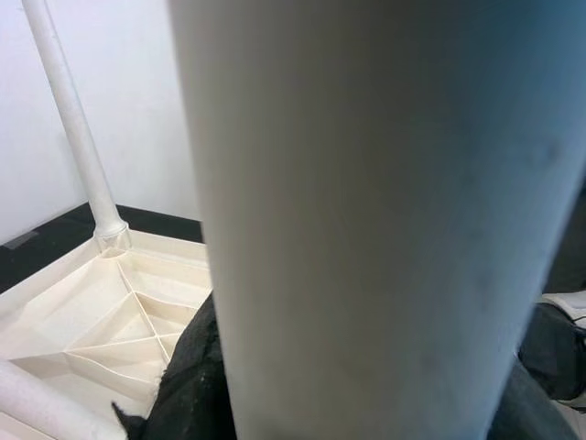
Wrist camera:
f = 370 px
which one closer to camera, the surface at (295, 188) or the surface at (42, 169)? Tell me briefly.
Answer: The surface at (295, 188) is nearer the lens.
Order the surface at (8, 87) and the surface at (200, 96) by distance to the camera: which is closest? Tell me briefly.
Answer: The surface at (200, 96), by the look of it.
From the camera, how far is the surface at (100, 255)? In centimeters, please. Tell me briefly.
Answer: The camera is 54.3 cm from the surface at (100, 255).
Give the depth of the surface at (276, 157) relative to the camera. In centimeters, please. Tell me briefly.
Answer: 5.0 cm, roughly.
What is the depth value of the surface at (97, 352)? In centimeters, please. Tell me briefly.
Answer: Somewhere near 39.5 cm.
How long would a straight line from the surface at (200, 96) to the surface at (42, 169) be? In centimeters, please. Tell me briefly.
Answer: Roughly 75.0 cm.
How long would a straight line from the surface at (295, 188) to the surface at (97, 352) be? In centimeters, please. Tell me briefly.
Answer: I'd say 43.0 cm.
